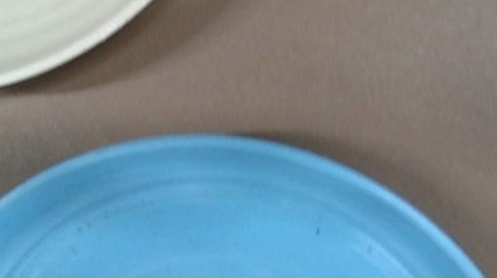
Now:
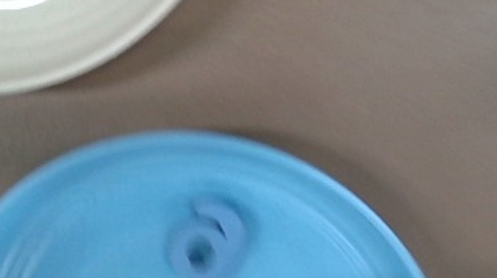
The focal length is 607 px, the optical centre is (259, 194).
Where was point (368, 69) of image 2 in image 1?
[421, 52]
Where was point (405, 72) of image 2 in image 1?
[468, 54]
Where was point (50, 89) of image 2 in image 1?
[34, 91]
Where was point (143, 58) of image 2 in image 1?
[143, 49]
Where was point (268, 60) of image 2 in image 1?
[296, 45]
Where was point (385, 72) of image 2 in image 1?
[442, 55]
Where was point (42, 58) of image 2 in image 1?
[19, 49]
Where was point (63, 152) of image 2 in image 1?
[50, 166]
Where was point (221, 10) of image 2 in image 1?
out of view
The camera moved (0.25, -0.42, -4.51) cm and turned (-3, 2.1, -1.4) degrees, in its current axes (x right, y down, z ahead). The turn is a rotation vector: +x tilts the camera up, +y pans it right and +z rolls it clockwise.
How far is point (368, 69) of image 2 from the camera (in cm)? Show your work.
Same point in image 1: (421, 52)
Lens distortion: small
With the camera's turn undone = (421, 52) rotated by (3, -2.1, 1.4) degrees = (403, 23)
Disparity in y = 23 − 69 = -46 px
Pixels from centre = 23 − 194 = -171 px
Depth = (focal length × move down − pixels from centre × move ahead) / disparity = (607 × (-0.42) − (-171) × (-4.51)) / (-46) = (-254.94 − 771.21) / (-46) = -1026.15 / (-46) = 22.3 cm
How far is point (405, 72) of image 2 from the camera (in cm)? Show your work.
Same point in image 1: (468, 54)
Lens distortion: small
With the camera's turn undone = (468, 54) rotated by (3, -2.1, 1.4) degrees = (450, 27)
Disparity in x = 450 − 405 = 45 px
Pixels from centre = 450 − 259 = 191 px
Depth = (focal length × move right − pixels from centre × move ahead) / disparity = (607 × 0.25 − 191 × (-4.51)) / 45 = (151.75 − (-861.41)) / 45 = 1013.16 / 45 = 22.5 cm
